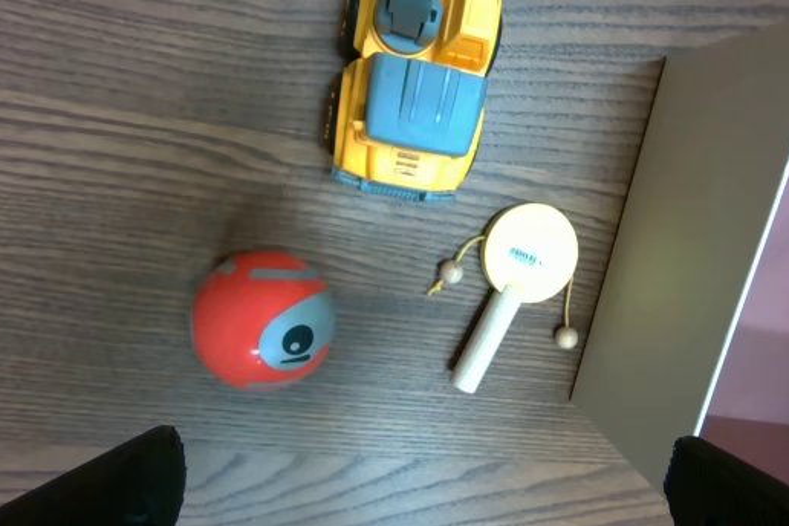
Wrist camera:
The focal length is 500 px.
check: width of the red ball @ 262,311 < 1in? Nope.
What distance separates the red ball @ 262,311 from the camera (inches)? Estimated at 7.3in.
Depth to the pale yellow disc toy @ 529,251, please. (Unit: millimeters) About 248mm from the camera.
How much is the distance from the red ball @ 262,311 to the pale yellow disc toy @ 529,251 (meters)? Roughly 0.131m in a straight line.
